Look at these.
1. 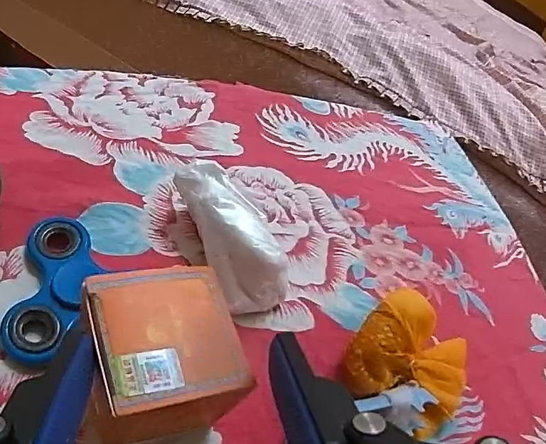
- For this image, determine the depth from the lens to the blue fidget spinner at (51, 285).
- about 15.7 centimeters
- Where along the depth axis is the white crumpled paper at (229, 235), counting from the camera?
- about 18.4 centimeters
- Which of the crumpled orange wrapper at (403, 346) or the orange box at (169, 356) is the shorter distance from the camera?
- the orange box
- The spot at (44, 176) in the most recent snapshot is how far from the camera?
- about 20.5 centimeters
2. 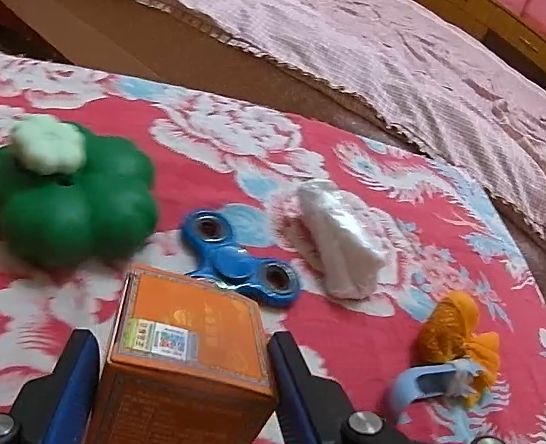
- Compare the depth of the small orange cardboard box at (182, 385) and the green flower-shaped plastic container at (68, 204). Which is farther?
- the green flower-shaped plastic container
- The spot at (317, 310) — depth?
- about 23.4 centimeters
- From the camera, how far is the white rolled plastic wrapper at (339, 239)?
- about 24.5 centimeters
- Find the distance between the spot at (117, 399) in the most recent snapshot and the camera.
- about 9.4 centimeters
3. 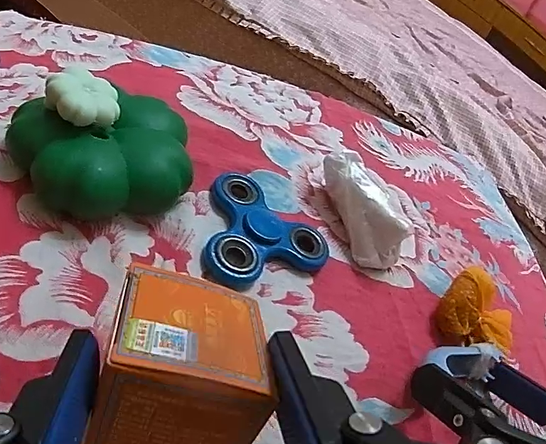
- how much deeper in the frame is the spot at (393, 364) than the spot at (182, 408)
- about 11.4 centimeters
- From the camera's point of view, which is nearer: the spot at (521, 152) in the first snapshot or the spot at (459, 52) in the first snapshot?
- the spot at (521, 152) in the first snapshot
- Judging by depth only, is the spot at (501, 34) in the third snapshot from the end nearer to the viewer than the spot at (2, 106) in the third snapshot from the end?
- no
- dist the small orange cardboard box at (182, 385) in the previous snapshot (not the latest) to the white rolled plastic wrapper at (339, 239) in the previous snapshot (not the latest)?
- about 16.2 centimeters
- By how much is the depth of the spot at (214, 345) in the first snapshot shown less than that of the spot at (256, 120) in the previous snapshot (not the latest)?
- 22.7 centimeters
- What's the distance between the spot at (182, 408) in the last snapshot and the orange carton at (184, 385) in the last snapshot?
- about 0.8 centimeters
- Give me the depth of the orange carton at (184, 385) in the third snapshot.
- about 9.5 centimeters
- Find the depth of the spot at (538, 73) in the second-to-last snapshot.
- about 239.3 centimeters
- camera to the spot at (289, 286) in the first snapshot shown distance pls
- about 21.1 centimeters
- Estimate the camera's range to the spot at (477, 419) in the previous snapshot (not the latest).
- about 22.4 centimeters
